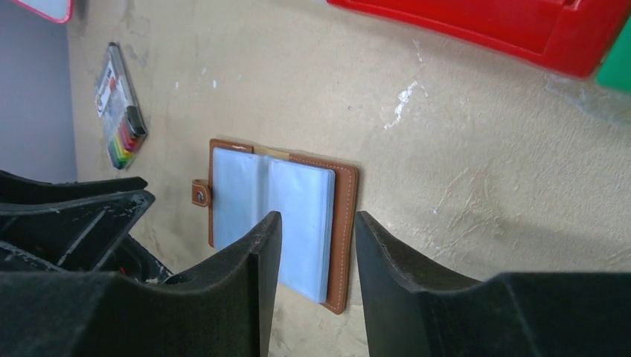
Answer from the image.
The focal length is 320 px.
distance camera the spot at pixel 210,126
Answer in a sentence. Along the camera's viewing axis, the spot at pixel 210,126 is 303 mm out.
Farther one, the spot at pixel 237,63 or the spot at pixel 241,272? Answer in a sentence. Given the spot at pixel 237,63 and the spot at pixel 241,272, the farther one from the lens is the spot at pixel 237,63.
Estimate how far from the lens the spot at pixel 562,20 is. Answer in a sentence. Along the camera's viewing axis, the spot at pixel 562,20 is 94 mm out.
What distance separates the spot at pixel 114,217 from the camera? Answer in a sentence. Along the camera's viewing axis, the spot at pixel 114,217 is 255 mm out.
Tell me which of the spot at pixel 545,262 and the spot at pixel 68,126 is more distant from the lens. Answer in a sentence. For the spot at pixel 545,262 versus the spot at pixel 68,126, the deeper object is the spot at pixel 68,126.
